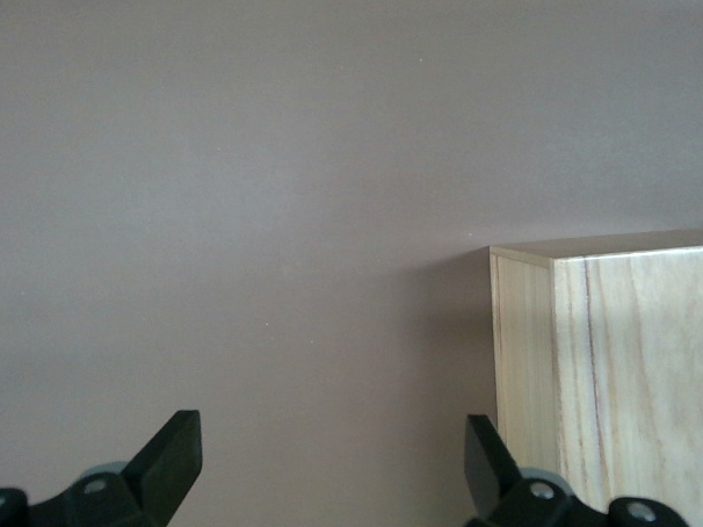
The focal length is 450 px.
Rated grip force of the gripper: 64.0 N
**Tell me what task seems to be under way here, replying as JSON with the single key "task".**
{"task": "possibly moving the gripper near a pale wooden box-like object"}

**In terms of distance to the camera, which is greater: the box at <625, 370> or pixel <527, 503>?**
the box at <625, 370>

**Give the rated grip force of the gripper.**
64.0 N

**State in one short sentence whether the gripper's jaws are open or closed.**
The gripper's jaws are open.

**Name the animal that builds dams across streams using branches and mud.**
The beaver

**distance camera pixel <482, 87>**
approximately 589 millimetres

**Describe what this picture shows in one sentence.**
Two black gripper fingers reach in from the bottom edge in front of a plain greyish surface, with a pale, box-like wooden object on the right.

